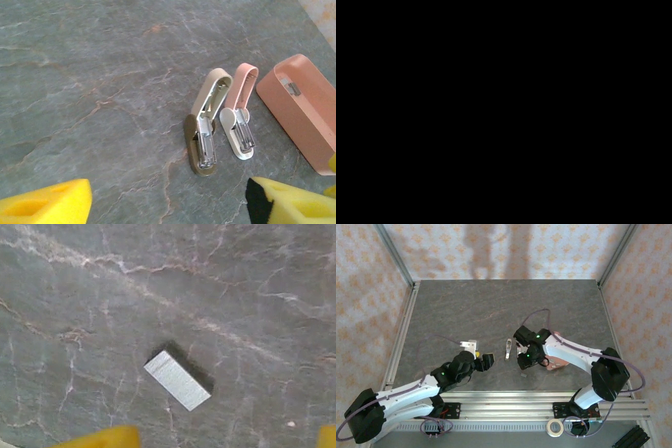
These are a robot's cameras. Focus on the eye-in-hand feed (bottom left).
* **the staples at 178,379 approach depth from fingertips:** 5.8 cm
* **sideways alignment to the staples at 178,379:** Left 2.0 cm
